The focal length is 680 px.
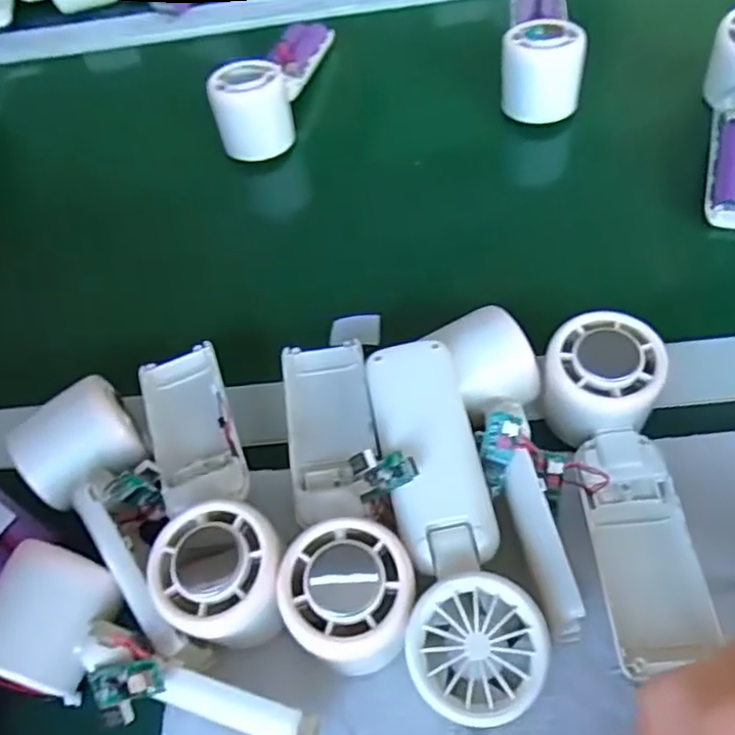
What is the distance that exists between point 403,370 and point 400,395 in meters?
0.01

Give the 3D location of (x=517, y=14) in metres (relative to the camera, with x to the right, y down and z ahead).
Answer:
(0.127, -0.298, 0.577)

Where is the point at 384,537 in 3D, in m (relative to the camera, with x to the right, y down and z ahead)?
(0.007, 0.072, 0.290)

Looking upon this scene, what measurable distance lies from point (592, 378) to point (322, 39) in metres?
0.41

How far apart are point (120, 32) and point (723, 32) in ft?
1.76

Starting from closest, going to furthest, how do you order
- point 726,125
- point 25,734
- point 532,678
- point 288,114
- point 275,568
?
point 532,678, point 275,568, point 25,734, point 726,125, point 288,114

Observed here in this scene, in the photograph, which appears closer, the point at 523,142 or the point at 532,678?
the point at 532,678

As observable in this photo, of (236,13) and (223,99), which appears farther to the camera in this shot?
(236,13)

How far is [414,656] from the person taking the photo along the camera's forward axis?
0.857ft

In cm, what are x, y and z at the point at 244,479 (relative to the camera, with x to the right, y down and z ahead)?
(-6.1, 5.5, 33.6)

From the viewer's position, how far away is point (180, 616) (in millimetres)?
279

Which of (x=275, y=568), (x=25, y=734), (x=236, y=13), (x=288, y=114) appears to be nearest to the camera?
(x=275, y=568)

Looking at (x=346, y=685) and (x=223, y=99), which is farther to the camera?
(x=223, y=99)

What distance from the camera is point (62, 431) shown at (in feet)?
1.15

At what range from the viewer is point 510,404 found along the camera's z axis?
1.114ft

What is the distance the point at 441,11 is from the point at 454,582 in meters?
0.63

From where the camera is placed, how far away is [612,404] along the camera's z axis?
32.6 cm

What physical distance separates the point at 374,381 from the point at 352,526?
7.2cm

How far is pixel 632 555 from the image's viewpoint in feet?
1.10

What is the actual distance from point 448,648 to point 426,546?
4.3 centimetres

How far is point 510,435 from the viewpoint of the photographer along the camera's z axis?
1.015 feet

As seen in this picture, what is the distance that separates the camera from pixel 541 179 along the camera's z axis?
0.55m

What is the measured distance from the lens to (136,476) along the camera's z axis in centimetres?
33.4
